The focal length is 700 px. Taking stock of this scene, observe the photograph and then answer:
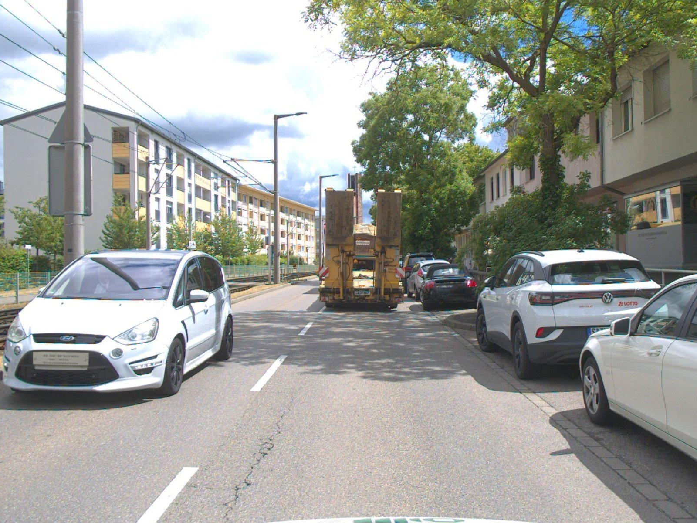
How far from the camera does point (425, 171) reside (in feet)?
140

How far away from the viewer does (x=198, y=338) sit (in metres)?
8.97

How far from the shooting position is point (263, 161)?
42.3 metres

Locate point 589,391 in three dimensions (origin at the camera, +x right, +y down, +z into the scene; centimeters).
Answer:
(240, 123, 694)

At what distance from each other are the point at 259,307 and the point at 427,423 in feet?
53.2

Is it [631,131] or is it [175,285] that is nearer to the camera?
[175,285]

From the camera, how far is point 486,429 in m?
6.45

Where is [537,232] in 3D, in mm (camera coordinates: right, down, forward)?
(4118, -592, 15210)

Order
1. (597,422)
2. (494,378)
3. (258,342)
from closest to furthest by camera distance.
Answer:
(597,422) < (494,378) < (258,342)

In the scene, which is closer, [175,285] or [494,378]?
[175,285]

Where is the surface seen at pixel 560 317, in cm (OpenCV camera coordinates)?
(255, 64, 837)

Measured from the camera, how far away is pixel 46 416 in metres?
6.89

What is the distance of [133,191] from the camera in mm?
64627

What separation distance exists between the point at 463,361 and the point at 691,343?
603 centimetres

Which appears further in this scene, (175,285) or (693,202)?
(693,202)

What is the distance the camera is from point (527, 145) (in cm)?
1750

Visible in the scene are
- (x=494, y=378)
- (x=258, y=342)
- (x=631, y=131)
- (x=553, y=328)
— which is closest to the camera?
(x=553, y=328)

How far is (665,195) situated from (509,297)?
13433 millimetres

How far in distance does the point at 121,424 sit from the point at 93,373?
2.76 ft

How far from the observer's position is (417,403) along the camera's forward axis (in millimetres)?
7618

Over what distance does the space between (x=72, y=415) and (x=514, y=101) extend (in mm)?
16117

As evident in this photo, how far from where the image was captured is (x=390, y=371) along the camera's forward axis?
980 cm

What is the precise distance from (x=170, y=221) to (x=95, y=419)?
65777 mm
